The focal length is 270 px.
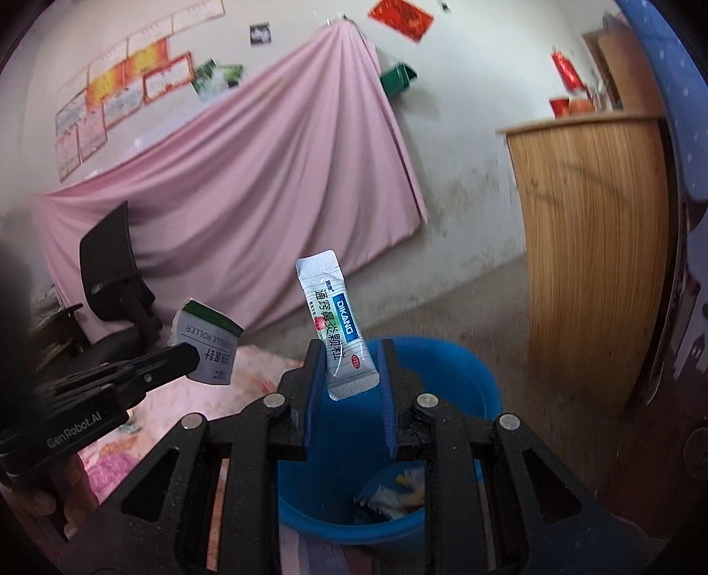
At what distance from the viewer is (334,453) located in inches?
13.89

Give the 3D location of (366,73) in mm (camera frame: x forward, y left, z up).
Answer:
(951, -77, 934)

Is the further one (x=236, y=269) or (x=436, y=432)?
(x=236, y=269)

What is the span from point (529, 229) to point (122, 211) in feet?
4.508

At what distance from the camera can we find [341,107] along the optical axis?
98.3 centimetres

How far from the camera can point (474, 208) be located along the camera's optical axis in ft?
4.330

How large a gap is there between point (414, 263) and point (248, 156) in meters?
0.913

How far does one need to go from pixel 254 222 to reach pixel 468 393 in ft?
3.280

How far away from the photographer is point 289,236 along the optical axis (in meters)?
1.080

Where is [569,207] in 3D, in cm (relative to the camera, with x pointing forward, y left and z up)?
(41.7, -46.5, 15.7)

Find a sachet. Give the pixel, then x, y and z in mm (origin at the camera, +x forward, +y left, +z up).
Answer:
(339, 336), at (126, 5, -26)

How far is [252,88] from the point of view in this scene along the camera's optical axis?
89.1 cm

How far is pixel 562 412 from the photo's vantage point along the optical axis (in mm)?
513

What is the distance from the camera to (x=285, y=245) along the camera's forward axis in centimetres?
108.3

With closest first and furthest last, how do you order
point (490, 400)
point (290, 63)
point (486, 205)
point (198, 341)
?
point (198, 341), point (490, 400), point (290, 63), point (486, 205)

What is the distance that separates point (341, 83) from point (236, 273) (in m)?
0.944

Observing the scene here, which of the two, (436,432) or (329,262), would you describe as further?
(329,262)

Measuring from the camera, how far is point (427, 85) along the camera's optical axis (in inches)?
42.95

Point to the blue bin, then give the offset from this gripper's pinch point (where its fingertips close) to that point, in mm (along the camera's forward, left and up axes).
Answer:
(447, 367), offset (166, -115, -65)
